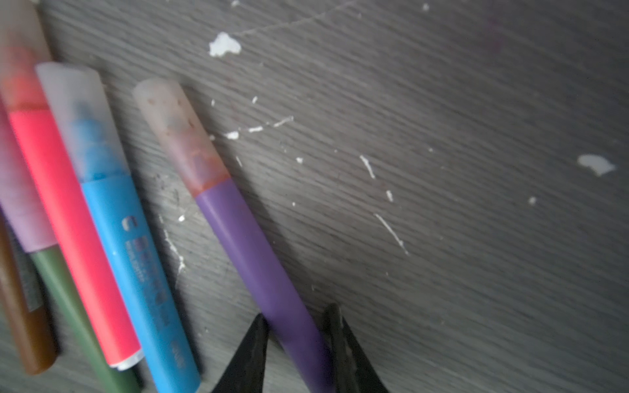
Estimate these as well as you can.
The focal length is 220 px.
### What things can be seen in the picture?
Several coloured pens, black gripper tips, a scratched surface

### What's the depth of the cloudy pinkish cap at (180, 136) in this frame in inches? A rough figure will do. Say it as you would aloud.
three inches

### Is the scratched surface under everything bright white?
No, the surface is dark grey with some pale marks and chips.

### Need depth of point (268, 22) from the camera. Use inches. A rough figure will do. Say it as you would aloud.
three inches

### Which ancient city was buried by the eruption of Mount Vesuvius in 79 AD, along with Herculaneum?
Pompeii

### What's the straight distance from the purple pen at (252, 245) over to point (301, 45) in inches? A rough figure will do. Say it as you would aloud.
three inches

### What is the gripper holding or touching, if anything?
The purple pen

